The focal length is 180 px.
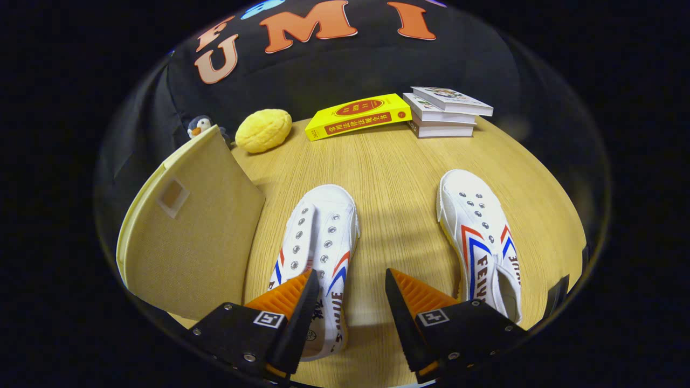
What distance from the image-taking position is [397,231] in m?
0.21

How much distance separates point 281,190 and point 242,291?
0.708ft

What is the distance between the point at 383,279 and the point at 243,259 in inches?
7.37

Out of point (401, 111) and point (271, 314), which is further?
point (401, 111)

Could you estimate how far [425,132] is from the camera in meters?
0.34

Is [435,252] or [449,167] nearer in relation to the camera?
[435,252]

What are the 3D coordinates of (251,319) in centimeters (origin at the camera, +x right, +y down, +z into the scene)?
(-4.9, 6.6, 5.6)

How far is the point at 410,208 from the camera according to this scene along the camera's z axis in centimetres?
23.0

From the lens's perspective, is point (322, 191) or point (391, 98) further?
point (391, 98)

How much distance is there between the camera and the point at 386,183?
27.4 cm

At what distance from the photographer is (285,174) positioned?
35.0cm

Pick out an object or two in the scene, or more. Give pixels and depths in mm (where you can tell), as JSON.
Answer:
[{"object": "small penguin toy", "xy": [199, 126]}, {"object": "yellow plush", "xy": [263, 130], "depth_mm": 385}, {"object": "beige fabric storage box", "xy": [189, 237]}, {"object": "yellow book", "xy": [358, 116], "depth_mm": 369}]

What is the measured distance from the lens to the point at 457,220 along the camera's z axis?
161 millimetres

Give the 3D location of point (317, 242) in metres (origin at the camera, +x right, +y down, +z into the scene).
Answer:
(-0.033, 0.047, 0.169)

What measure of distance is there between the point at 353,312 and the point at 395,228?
126 millimetres

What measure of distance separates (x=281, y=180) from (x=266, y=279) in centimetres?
22.5

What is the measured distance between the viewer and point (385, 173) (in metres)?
0.29

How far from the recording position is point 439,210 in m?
0.20
